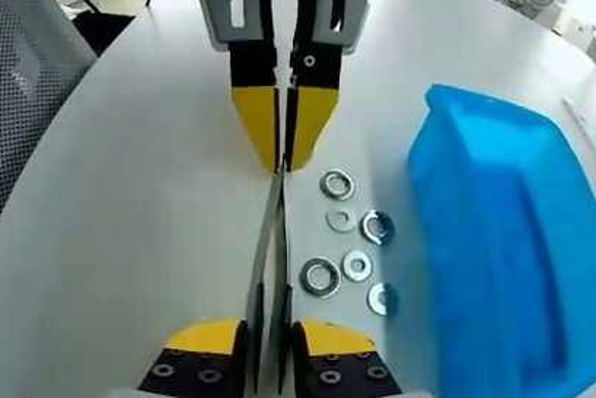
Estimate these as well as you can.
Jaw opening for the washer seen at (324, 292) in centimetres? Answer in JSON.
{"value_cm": 1.9}

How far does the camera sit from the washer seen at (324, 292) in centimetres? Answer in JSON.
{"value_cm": 13.2}

